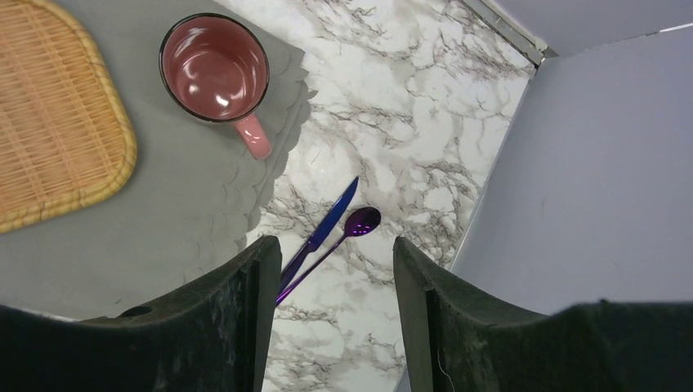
gap fingertips the knife - 33.6cm.
fingertips → the purple spoon - 33.5cm.
required lateral move for the grey placemat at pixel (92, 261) - Left.
forward gap from the fingertips along the approach axis to the grey placemat - 10.9cm.
